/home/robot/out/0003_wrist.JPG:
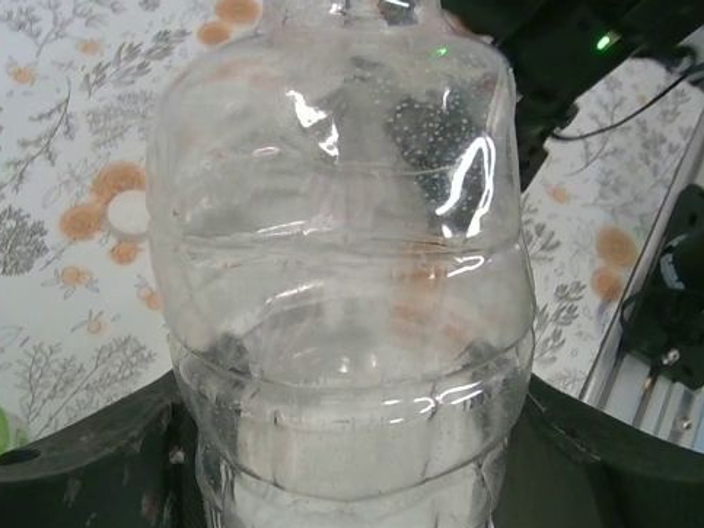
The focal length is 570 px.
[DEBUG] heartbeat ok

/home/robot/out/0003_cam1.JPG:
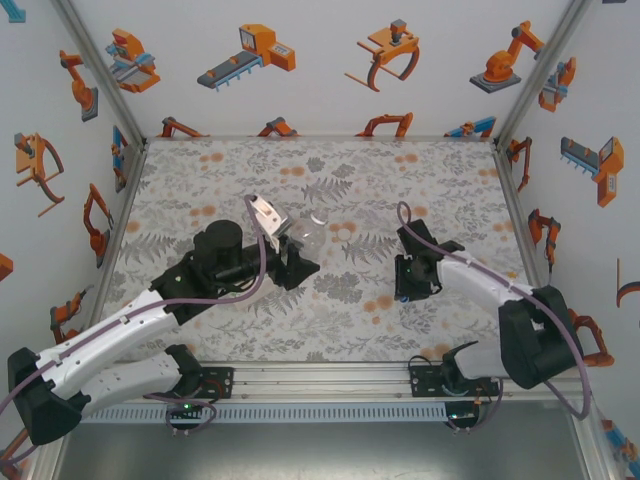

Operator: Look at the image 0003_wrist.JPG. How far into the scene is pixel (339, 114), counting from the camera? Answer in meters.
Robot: 0.071 meters.
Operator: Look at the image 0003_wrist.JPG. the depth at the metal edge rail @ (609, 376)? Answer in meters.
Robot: 0.437 meters.
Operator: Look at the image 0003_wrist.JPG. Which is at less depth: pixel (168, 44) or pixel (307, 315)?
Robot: Pixel (307, 315).
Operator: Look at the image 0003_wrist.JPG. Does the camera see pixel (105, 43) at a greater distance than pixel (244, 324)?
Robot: Yes.
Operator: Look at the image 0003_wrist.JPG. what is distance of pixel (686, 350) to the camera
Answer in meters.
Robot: 0.450 meters.
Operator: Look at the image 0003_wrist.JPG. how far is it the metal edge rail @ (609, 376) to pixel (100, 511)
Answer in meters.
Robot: 0.437 meters.
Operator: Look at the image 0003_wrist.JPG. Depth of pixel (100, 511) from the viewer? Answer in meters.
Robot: 0.070 meters.
